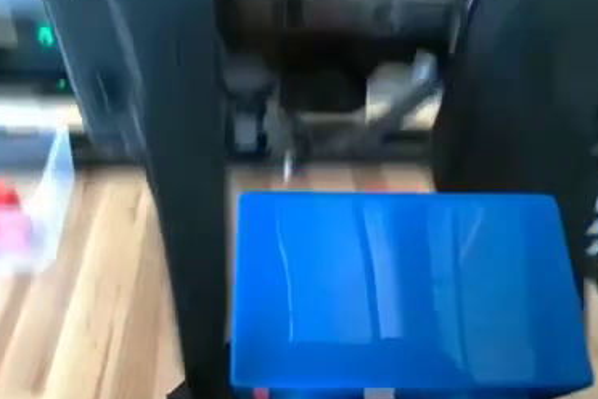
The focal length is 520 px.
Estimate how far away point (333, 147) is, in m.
0.705
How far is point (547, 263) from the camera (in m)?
0.066
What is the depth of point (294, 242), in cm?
6.5
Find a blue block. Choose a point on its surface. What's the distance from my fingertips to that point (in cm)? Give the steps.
Where the fingertips would meet: at (339, 361), depth ≈ 11.0 cm
Blue block: at (407, 292), depth ≈ 6.4 cm
Forward = object depth - fingertip depth = 6.4 - 11.0 = -4.6 cm
Right of the fingertips ≈ 0.4 cm
Down from the fingertips ≈ -1.6 cm
Distance = √(forward² + right² + down²) = √((-4.6)² + 0.4² + (-1.6)²) = 4.9 cm
